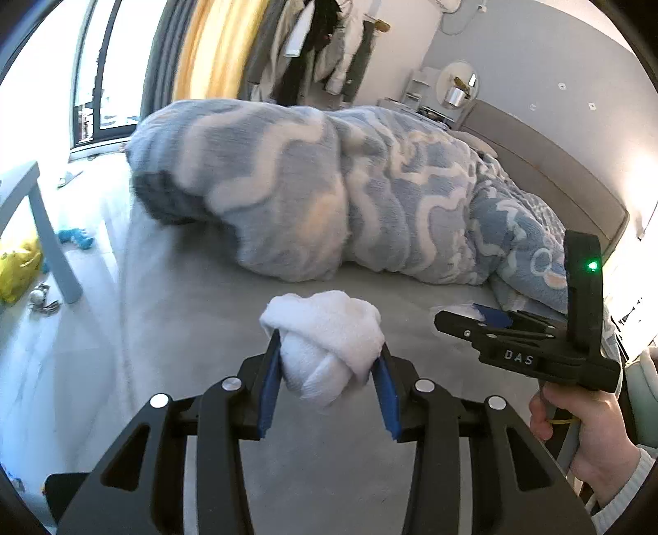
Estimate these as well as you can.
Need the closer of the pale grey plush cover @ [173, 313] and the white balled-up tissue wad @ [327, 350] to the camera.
the white balled-up tissue wad
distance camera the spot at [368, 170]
235 mm
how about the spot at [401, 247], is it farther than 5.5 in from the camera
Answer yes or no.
yes
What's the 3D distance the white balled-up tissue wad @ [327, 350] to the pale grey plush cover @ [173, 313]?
145 mm
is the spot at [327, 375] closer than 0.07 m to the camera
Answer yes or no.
no
